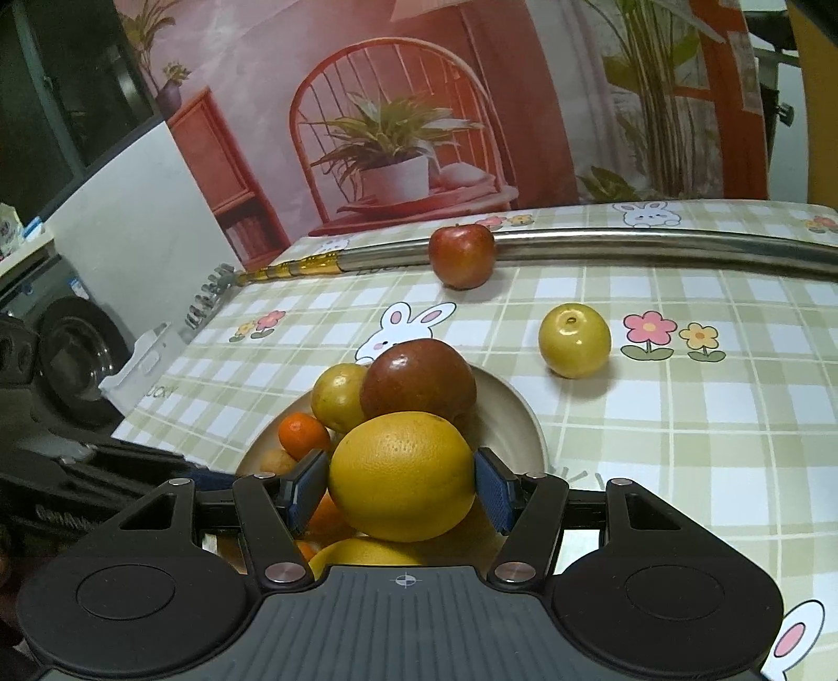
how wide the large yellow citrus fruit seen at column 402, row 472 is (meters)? 0.049 m
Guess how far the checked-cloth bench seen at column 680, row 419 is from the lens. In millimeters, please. 183 mm
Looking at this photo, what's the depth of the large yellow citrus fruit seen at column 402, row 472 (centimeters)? 11.8 cm
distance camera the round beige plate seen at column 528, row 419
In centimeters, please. 19.5 cm
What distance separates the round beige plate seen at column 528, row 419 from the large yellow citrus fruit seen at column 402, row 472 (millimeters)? 101 mm
